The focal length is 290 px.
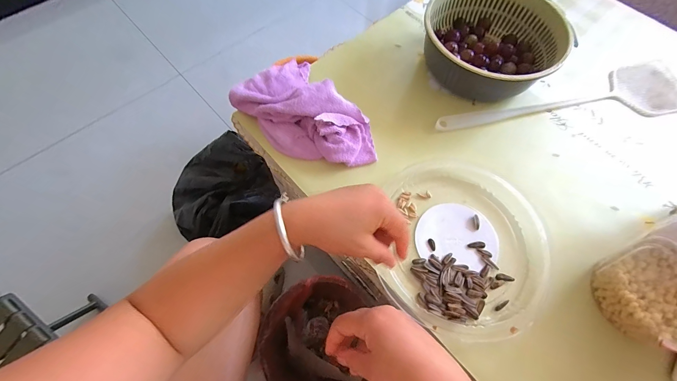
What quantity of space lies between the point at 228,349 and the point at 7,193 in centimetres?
110.8

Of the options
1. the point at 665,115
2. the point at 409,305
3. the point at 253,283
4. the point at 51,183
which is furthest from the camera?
the point at 51,183

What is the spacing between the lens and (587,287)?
37.2 centimetres

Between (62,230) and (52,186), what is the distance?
0.21m

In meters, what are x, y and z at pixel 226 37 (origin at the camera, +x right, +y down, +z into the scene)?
(-0.562, -0.766, 1.457)

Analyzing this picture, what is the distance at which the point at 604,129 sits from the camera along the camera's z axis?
0.47m

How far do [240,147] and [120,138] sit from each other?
0.72 meters

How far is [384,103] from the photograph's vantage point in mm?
496

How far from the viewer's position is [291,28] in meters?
1.48

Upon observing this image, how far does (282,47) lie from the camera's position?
149.5 centimetres

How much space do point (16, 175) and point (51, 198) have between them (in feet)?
0.52

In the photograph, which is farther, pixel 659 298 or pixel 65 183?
pixel 65 183

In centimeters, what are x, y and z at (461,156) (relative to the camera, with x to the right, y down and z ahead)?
(19.1, -5.3, 45.0)

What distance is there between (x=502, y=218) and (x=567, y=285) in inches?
4.30

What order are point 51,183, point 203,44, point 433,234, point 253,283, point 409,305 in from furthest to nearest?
point 203,44
point 51,183
point 433,234
point 409,305
point 253,283

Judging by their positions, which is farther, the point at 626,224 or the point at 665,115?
the point at 665,115

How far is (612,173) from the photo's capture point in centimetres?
44.2

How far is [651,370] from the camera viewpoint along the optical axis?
0.34 metres

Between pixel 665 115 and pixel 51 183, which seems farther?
pixel 51 183

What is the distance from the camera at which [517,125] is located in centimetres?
47.4

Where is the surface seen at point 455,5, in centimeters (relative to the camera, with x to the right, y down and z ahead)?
(21.4, -33.9, 53.2)

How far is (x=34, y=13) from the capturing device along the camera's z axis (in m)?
1.19

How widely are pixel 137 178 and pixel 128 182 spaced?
0.04 meters
